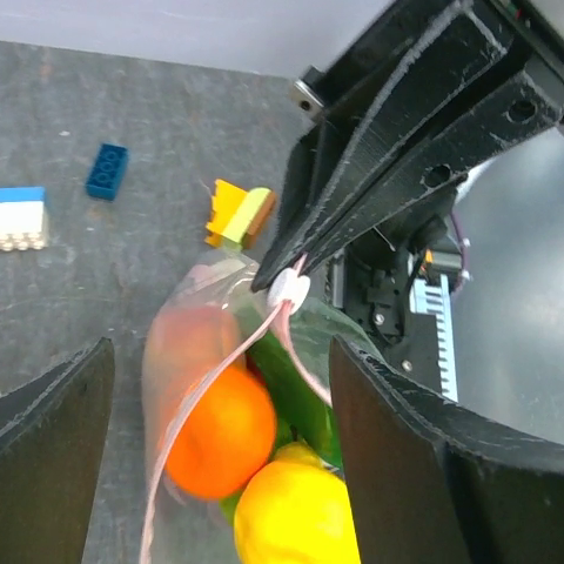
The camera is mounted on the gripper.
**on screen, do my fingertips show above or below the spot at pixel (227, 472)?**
Above

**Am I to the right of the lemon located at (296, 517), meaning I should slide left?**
No

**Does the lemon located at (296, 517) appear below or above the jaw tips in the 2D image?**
Below

